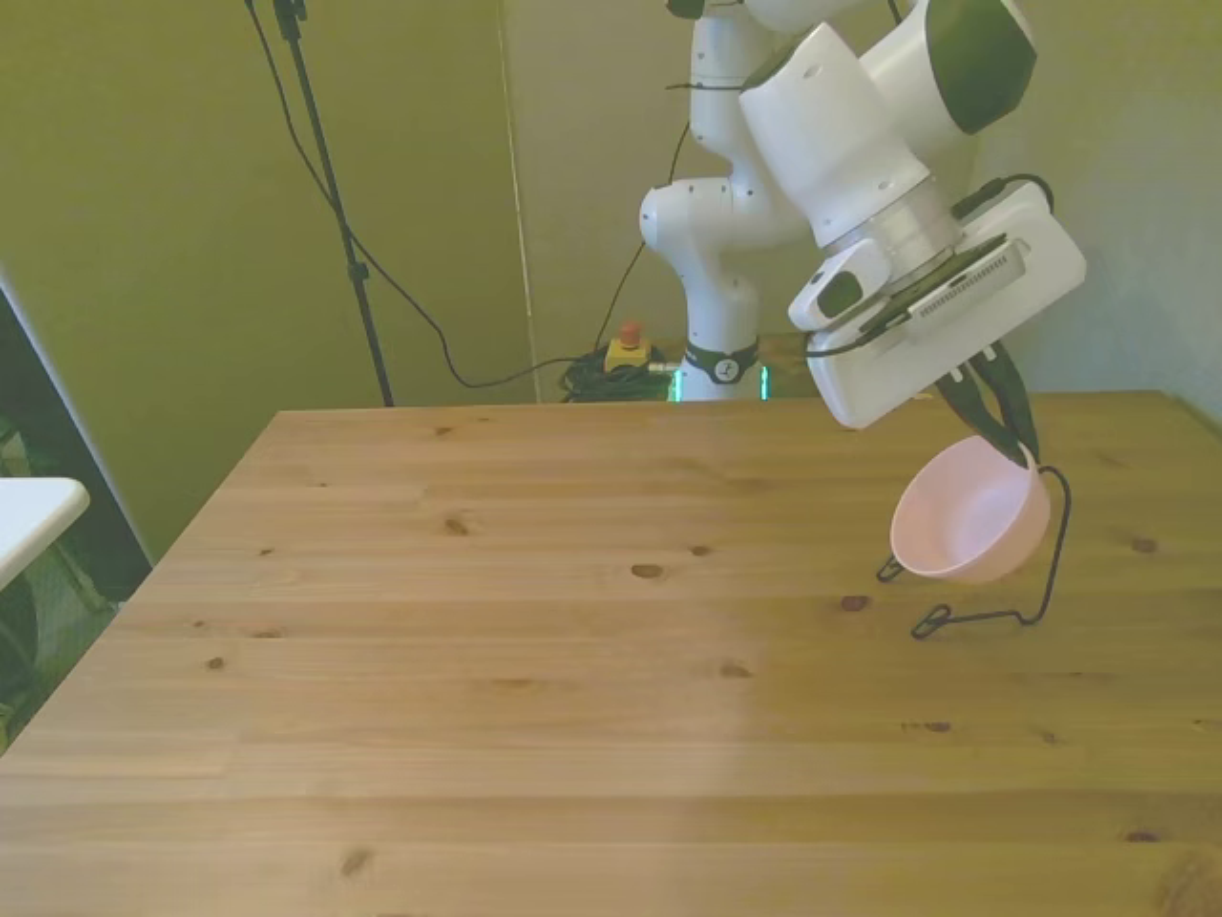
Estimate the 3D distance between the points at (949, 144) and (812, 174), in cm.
13.4
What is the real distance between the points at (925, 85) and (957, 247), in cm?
11.5
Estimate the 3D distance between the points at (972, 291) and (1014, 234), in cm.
4.7
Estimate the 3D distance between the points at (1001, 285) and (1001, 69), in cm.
14.2
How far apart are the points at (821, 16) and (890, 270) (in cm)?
32.9
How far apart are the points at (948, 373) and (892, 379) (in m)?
0.04
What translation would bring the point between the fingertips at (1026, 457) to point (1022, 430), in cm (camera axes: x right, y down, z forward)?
-1.1, -1.9, -1.4
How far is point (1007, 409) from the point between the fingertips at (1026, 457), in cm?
4.5
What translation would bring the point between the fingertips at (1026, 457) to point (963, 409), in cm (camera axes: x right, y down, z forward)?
-5.0, -3.5, -0.5
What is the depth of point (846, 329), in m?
0.53
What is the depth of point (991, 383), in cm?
54.6
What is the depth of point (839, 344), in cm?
53.6
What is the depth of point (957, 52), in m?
0.51
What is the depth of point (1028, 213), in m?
0.52
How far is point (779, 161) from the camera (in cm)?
51.9
